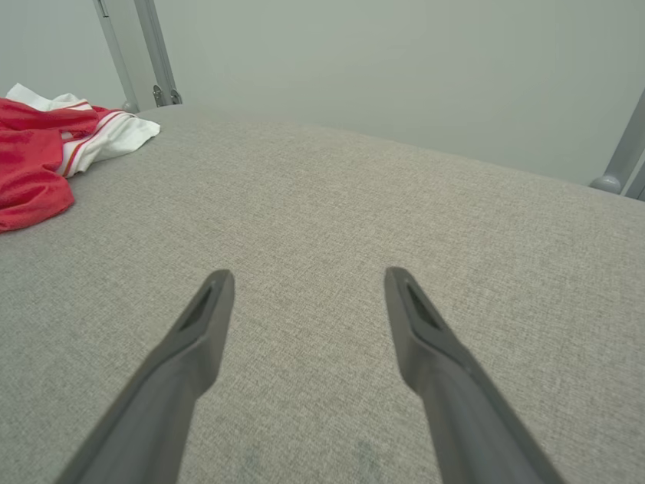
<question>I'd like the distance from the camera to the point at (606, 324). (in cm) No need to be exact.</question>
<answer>roughly 21 cm</answer>
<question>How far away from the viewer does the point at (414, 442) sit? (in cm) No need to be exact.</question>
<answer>roughly 16 cm</answer>
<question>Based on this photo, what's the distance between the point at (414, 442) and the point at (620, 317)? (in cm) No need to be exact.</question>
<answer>roughly 14 cm</answer>
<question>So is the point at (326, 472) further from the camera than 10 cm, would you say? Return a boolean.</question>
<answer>true</answer>
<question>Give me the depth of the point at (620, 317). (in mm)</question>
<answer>roughly 214 mm</answer>
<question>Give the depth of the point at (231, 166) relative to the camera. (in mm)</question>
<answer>roughly 362 mm</answer>
